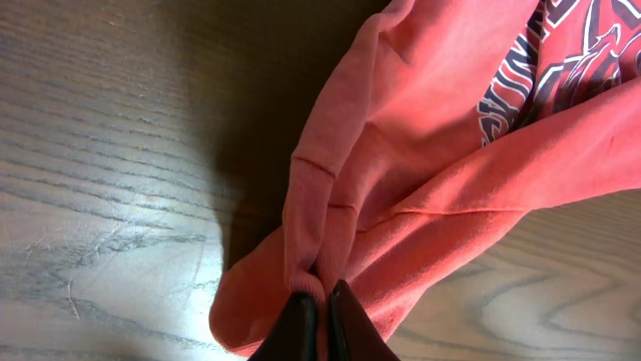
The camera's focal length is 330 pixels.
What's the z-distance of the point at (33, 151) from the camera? Approx. 14.5 cm.
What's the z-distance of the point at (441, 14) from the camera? Approx. 17.3 cm.
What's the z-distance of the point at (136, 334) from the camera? Approx. 18.3 cm.
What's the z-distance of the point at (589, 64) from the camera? Approx. 23.0 cm.
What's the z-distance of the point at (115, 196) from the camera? Approx. 16.1 cm.
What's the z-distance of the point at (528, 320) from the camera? Approx. 30.3 cm.
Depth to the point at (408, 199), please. Approx. 20.3 cm.
